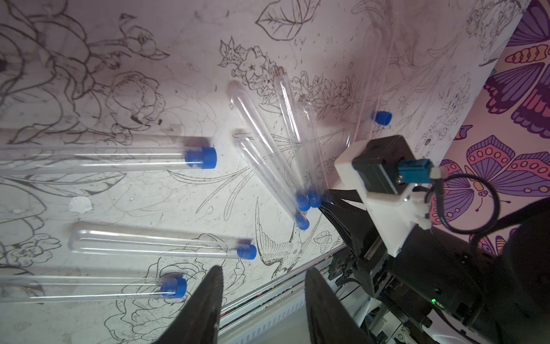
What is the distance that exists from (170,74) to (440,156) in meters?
0.63

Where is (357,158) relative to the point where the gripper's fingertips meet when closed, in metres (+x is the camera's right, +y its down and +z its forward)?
(0.070, -0.058, 0.053)

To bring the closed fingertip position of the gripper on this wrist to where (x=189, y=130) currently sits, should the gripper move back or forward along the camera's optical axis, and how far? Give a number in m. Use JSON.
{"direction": "forward", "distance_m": 0.044}

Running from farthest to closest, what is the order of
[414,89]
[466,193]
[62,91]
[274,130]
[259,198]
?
[466,193], [414,89], [259,198], [274,130], [62,91]

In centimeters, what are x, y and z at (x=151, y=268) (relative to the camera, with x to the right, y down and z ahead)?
(-10.1, 8.3, 17.1)

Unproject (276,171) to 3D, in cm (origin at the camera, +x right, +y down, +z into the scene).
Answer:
(1.1, 0.3, 20.1)

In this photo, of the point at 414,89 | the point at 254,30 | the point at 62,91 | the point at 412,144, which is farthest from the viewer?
the point at 412,144

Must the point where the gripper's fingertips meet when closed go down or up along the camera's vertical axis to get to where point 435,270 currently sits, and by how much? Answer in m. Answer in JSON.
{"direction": "down", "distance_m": 0.025}

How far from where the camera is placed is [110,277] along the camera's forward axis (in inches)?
6.07

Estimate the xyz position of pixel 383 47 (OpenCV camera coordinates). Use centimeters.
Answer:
(12.9, -12.4, 21.0)

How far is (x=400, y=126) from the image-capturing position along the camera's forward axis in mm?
308

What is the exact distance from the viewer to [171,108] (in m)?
0.13

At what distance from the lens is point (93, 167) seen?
0.12m

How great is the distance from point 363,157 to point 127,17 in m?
0.17

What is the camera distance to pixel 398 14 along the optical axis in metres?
0.20

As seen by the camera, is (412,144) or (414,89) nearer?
(414,89)

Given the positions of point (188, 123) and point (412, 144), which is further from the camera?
point (412, 144)

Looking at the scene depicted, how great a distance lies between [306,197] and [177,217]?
0.15m

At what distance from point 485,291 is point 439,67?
0.992 feet

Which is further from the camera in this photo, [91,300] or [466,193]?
[466,193]

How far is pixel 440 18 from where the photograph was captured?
0.801 ft

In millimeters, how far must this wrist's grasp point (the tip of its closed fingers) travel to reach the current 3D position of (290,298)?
312

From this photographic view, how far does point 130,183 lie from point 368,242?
0.21m

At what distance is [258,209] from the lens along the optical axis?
8.35 inches

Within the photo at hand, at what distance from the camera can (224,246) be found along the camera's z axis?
8.13 inches

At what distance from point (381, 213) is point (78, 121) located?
208 mm

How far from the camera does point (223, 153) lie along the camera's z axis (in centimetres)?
16.1
